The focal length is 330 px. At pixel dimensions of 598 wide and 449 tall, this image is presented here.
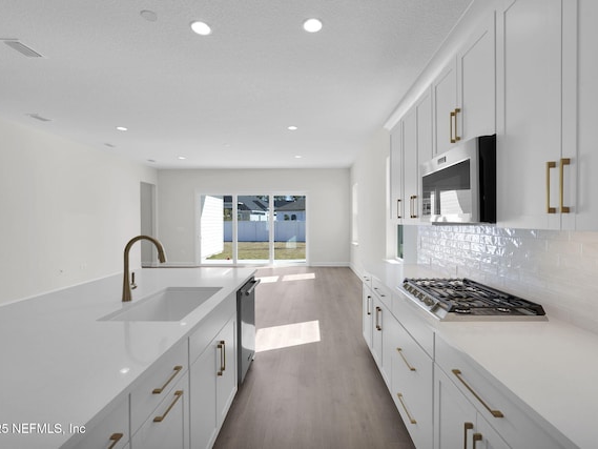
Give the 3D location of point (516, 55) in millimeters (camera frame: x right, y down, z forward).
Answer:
(915, -712, 1373)

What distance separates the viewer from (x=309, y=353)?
10.4 ft

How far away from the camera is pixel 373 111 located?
410 centimetres

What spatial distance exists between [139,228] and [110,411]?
783 centimetres

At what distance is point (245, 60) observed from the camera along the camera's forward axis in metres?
2.79

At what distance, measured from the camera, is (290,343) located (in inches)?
136

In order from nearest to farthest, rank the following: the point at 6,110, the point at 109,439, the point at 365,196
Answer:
the point at 109,439 < the point at 6,110 < the point at 365,196

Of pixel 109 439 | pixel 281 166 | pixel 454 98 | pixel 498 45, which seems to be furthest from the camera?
pixel 281 166

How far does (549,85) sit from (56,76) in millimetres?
3838

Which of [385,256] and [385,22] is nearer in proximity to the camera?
[385,22]

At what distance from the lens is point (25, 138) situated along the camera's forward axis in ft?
16.0

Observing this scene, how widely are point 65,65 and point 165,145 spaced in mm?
3165

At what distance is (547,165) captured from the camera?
1.16 m

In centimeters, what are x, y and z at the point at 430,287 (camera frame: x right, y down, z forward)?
(78, 37, 195)

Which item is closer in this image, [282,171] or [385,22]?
[385,22]

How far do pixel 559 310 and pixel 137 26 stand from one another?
3.02 m

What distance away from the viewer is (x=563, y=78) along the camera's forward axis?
110cm

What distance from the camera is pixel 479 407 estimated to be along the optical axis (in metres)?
1.06

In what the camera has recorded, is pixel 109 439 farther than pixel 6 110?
No

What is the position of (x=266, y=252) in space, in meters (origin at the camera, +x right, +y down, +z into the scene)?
(-0.87, 0.76, 8.93)

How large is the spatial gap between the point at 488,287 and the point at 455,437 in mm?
1022

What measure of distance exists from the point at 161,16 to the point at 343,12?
119 centimetres

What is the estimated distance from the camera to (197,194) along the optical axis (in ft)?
29.5
